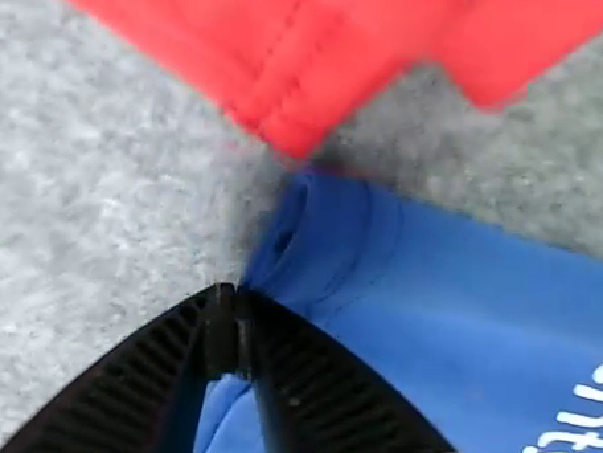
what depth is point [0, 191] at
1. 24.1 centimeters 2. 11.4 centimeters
2. 11.4 centimeters
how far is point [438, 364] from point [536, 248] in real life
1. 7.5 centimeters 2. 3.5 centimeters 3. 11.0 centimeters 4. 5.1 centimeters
2. 3.5 centimeters
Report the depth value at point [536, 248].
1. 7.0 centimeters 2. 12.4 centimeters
2. 12.4 centimeters
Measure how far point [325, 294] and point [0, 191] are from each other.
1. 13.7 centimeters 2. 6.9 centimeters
2. 6.9 centimeters
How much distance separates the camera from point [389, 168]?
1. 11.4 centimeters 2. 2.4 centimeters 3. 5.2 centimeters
1. 11.4 centimeters
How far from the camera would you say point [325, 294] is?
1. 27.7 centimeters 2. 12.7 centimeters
2. 12.7 centimeters
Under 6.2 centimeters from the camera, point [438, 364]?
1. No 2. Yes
1. No
